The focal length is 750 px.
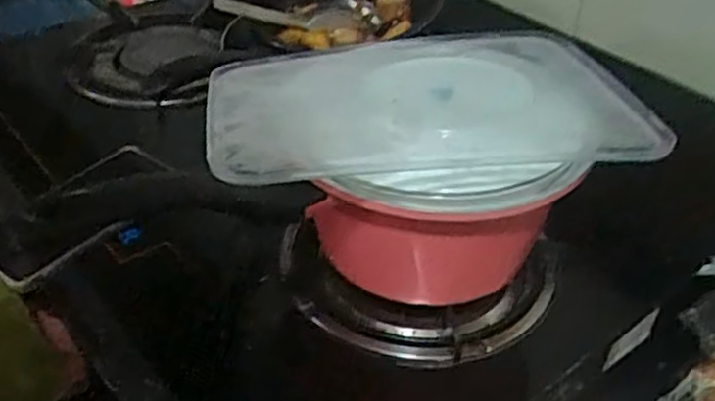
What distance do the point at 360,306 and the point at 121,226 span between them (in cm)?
20.5

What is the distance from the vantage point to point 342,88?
1.492 ft

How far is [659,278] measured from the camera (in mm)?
544

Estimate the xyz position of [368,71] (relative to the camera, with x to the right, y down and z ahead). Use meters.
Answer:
(0.007, -0.083, 0.486)

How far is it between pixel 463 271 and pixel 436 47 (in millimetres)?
163

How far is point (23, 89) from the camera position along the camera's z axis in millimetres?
854

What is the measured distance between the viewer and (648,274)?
1.783 feet

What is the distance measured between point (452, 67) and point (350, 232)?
5.22 inches

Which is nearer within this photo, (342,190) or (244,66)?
(342,190)

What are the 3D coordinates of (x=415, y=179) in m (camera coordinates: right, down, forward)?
(0.031, -0.011, 0.404)

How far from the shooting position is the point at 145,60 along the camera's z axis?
0.82m

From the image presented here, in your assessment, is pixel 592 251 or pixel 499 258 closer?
pixel 499 258

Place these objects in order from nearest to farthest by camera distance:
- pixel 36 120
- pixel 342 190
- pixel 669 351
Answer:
1. pixel 342 190
2. pixel 669 351
3. pixel 36 120

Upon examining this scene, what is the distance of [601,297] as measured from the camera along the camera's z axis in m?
0.55

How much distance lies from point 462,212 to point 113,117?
50.1 centimetres

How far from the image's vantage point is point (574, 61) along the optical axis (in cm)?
51.4

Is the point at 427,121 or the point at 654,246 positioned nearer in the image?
the point at 427,121

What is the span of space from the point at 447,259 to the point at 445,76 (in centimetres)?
11.8

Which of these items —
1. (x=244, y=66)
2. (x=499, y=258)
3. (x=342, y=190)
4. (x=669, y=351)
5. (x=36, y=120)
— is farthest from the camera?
(x=36, y=120)

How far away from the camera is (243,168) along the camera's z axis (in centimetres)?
38.0

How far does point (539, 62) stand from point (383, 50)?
105 millimetres

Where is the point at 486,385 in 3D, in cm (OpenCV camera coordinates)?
(9.2, 13.2, 53.6)

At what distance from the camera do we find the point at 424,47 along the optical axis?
52.9 cm
